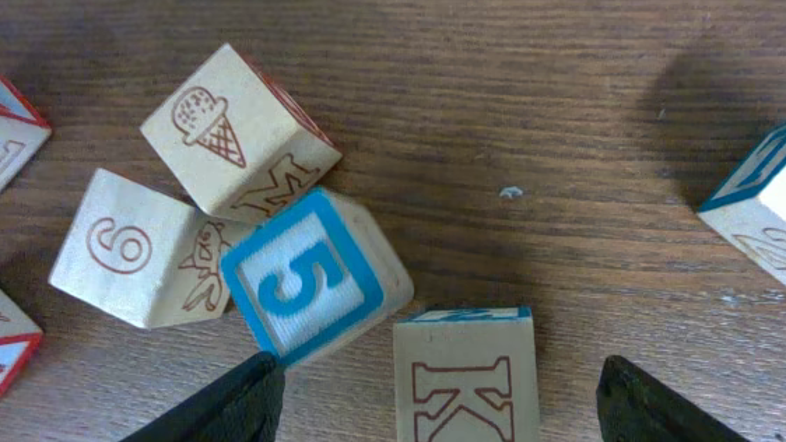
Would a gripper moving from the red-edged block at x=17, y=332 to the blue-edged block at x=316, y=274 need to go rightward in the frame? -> yes
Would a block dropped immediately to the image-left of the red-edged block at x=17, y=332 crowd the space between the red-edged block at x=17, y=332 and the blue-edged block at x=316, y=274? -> no
